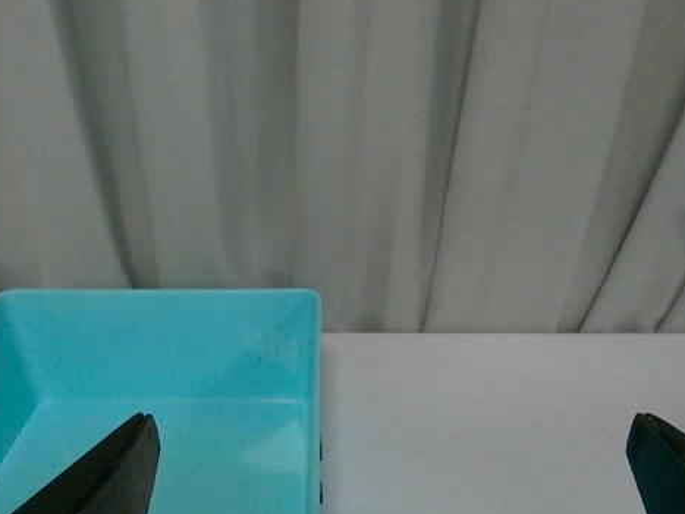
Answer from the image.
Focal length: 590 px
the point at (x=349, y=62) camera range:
435mm
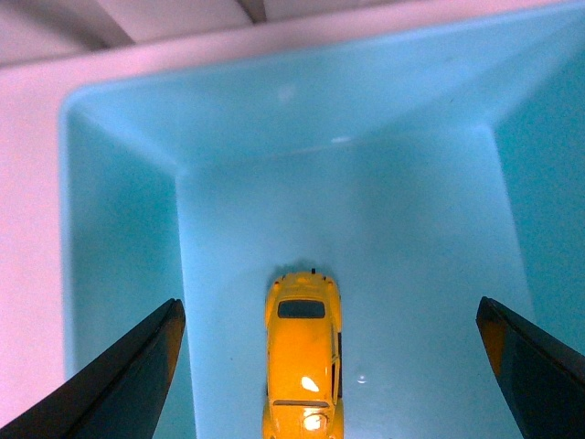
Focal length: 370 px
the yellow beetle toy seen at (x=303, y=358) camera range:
192mm
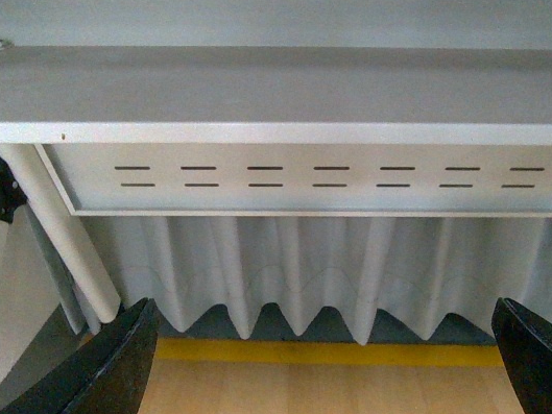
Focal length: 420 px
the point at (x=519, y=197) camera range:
551mm
